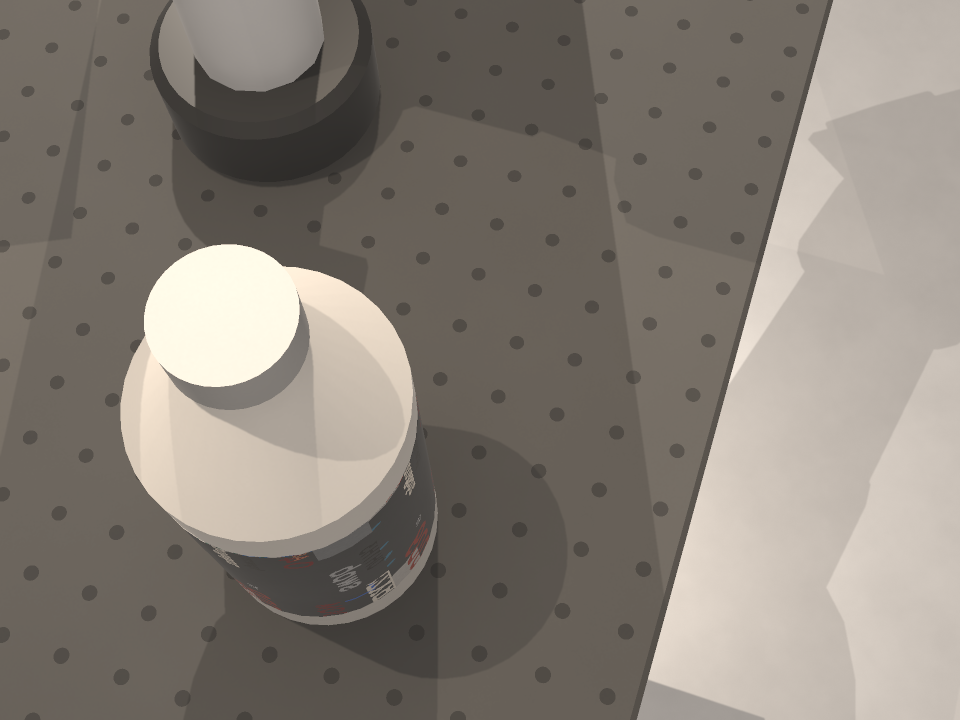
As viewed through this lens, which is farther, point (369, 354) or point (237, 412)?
point (369, 354)

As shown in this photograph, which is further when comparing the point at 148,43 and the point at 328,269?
the point at 148,43

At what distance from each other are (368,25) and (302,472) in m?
0.203

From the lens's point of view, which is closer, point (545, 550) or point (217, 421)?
point (217, 421)

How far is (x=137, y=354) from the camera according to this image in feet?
0.913

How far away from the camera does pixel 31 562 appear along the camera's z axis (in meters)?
0.374

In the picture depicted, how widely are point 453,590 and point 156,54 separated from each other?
20.0 cm

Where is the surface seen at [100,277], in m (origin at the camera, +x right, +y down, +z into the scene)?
(-0.128, -0.028, 0.410)

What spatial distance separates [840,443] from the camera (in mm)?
1146

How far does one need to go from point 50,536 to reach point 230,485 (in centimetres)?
14.8

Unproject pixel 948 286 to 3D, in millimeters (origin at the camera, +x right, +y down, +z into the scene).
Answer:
(464, -73, 1204)

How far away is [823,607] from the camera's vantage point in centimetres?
109.0

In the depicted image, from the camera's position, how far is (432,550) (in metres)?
0.373

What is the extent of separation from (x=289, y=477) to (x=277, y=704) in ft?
0.419

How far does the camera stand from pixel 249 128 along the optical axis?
0.391 meters

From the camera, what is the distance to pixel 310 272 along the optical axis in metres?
0.286

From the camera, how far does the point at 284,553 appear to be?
27.7cm
